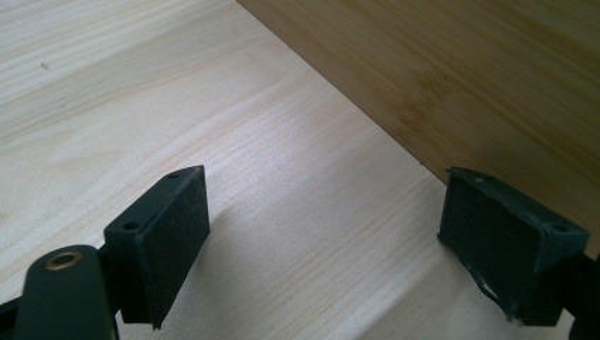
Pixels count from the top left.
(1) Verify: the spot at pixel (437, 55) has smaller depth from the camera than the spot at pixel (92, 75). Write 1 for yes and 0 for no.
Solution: 1
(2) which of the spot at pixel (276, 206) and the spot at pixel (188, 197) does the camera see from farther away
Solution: spot at pixel (276, 206)
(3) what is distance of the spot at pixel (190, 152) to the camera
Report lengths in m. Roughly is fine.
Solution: 0.15
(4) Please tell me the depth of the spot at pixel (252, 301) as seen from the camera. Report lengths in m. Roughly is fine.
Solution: 0.12
